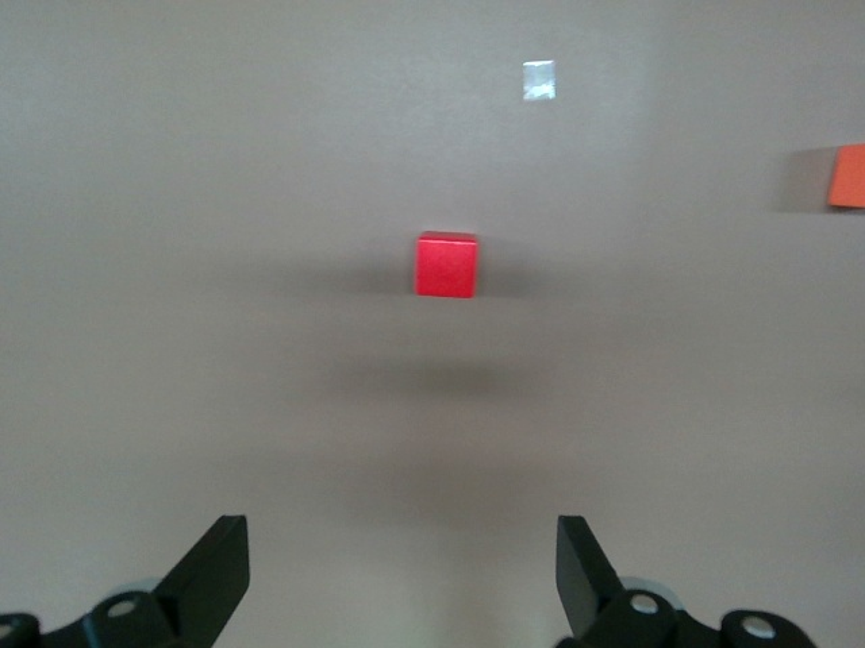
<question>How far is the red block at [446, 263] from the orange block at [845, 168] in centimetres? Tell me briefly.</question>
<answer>Around 34.3cm, point to point.</answer>
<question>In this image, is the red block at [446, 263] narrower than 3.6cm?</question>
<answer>No</answer>
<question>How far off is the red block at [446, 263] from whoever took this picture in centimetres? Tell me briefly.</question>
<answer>It's about 43.2cm away.</answer>
